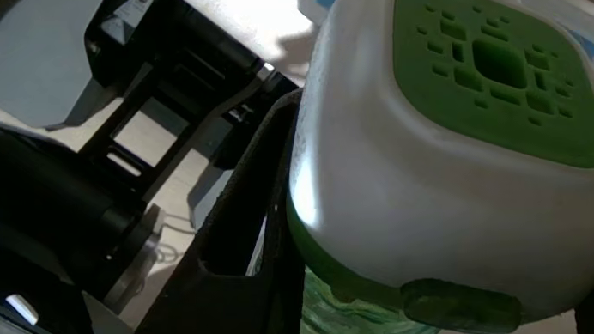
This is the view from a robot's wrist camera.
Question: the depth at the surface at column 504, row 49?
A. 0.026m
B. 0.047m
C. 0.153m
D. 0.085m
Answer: D

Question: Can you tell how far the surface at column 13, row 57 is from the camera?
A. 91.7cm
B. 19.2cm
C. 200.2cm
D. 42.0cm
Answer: A

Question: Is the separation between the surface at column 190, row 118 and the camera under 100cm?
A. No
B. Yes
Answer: B

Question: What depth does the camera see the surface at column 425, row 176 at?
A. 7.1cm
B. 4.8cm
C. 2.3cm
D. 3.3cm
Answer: A

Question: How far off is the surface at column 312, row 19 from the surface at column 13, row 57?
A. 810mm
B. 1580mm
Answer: A

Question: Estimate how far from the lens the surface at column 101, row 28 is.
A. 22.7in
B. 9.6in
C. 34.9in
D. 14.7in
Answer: C

